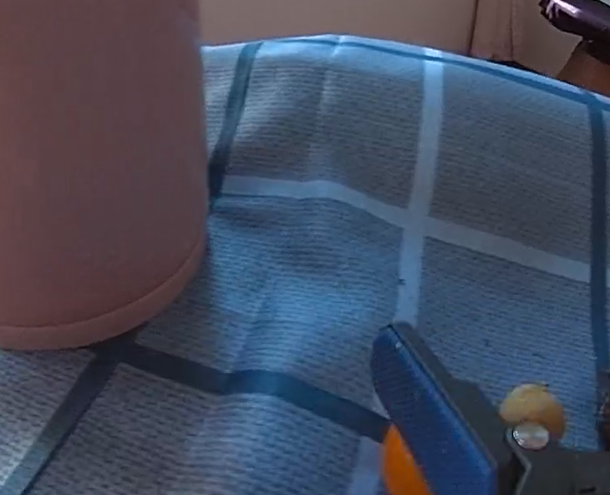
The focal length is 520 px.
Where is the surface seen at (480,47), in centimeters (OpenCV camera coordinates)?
(85.8, -86.4, 215.2)

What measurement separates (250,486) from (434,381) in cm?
7.0

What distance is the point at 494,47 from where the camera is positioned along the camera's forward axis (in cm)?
214.7

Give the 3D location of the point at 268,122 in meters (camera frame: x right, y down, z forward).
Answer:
(-0.018, -0.064, 0.256)

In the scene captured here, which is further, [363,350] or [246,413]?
[363,350]

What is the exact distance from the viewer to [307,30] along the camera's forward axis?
4.388 feet

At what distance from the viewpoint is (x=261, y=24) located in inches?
47.24

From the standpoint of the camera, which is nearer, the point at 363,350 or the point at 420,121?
the point at 363,350

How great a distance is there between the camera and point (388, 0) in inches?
61.29

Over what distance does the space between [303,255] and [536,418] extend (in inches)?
4.69

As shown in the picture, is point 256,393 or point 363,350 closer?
point 256,393

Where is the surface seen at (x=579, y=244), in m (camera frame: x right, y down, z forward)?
(0.144, 0.003, 0.238)

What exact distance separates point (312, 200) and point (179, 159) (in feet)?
0.263

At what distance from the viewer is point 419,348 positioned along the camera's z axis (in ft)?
0.363

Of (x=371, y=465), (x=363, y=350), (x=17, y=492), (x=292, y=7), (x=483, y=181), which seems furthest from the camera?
(x=292, y=7)

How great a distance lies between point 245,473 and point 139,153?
10.5cm

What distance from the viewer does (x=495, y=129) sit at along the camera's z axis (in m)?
0.250

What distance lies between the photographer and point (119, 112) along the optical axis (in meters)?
0.139

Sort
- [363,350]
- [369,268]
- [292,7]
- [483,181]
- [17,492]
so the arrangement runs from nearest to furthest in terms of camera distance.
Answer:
[17,492]
[363,350]
[369,268]
[483,181]
[292,7]

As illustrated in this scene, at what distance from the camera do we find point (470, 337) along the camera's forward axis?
0.208 metres

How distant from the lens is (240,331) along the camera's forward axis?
19.3 centimetres

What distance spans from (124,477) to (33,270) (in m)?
0.073

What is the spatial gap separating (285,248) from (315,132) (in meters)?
0.066
